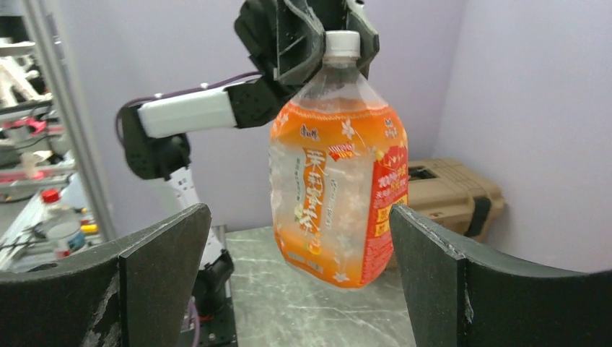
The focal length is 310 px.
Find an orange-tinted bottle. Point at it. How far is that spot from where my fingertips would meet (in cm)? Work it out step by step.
Where the fingertips would meet: at (299, 211), depth ≈ 14.9 cm
Orange-tinted bottle: at (338, 139), depth ≈ 21.1 cm
Forward = object depth − fingertip depth = 21.1 − 14.9 = 6.2 cm
Right of the fingertips ≈ 2.4 cm
Down from the fingertips ≈ -4.1 cm
Straight-line distance = √(forward² + right² + down²) = √(6.2² + 2.4² + (-4.1)²) = 7.8 cm
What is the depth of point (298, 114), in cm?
22.7
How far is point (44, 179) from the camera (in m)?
1.145
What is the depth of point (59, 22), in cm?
64.8
